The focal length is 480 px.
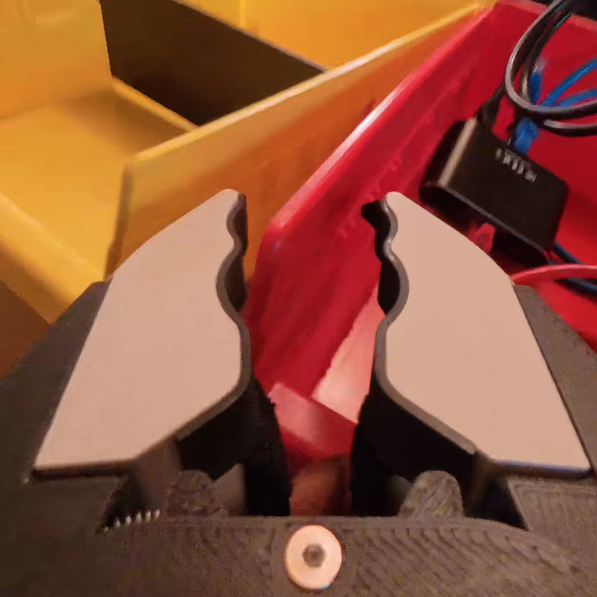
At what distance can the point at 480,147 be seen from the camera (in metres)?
0.235

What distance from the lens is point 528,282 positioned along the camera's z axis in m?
0.233

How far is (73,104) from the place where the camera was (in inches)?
11.39

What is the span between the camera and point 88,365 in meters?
0.079

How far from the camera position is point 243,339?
83 mm

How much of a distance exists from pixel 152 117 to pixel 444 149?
0.182 m

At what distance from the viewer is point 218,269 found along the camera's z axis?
9.7 centimetres

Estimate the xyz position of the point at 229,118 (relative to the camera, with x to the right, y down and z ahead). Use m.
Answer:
(-0.019, -0.053, 0.130)

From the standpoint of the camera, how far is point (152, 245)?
104 millimetres

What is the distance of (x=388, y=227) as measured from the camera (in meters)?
0.112

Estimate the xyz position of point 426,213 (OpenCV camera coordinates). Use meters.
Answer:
(0.031, -0.022, 0.113)

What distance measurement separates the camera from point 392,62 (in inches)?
7.44

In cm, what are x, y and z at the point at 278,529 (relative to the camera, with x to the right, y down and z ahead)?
(-0.2, 2.4, 5.7)
